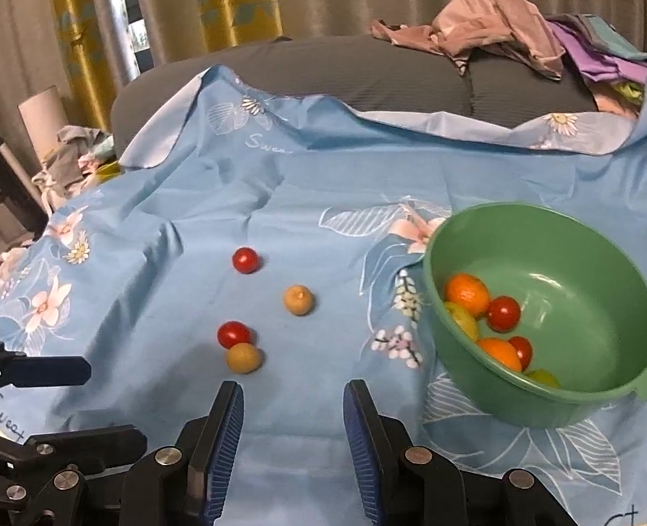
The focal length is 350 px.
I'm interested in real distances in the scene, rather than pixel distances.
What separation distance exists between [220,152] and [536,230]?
0.514 m

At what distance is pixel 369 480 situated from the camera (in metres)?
0.073

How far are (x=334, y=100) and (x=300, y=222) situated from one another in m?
0.292

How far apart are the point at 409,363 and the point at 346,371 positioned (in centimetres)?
5.6

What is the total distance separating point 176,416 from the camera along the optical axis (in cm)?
23.5

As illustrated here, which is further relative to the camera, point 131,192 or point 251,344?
point 131,192

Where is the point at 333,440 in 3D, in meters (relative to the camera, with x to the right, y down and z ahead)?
(0.007, 0.105, 0.191)

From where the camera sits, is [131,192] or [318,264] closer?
[318,264]

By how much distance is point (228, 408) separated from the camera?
3.66 inches

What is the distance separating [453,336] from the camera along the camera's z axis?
0.644ft

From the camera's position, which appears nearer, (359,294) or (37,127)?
(359,294)

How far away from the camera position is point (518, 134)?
1.631 ft

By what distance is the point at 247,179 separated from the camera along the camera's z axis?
471 millimetres

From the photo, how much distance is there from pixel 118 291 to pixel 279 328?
0.575 feet

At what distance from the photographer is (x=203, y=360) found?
0.916 ft

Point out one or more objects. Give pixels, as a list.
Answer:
- round green plastic bowl (578, 393)

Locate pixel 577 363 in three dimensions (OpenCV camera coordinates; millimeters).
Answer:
(222, 78, 236)

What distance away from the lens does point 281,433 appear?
8.69 inches
